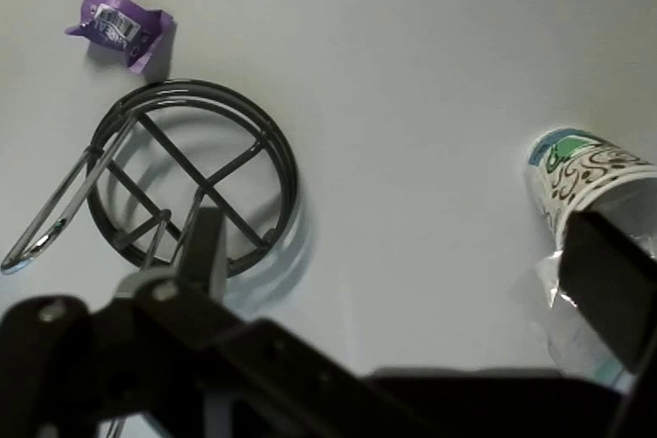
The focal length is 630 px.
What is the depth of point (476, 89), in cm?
46.4
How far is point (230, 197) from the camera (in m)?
0.508
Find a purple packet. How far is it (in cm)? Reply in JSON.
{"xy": [120, 26], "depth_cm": 43.2}
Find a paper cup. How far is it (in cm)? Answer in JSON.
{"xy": [586, 175], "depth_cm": 39.6}
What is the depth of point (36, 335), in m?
0.100
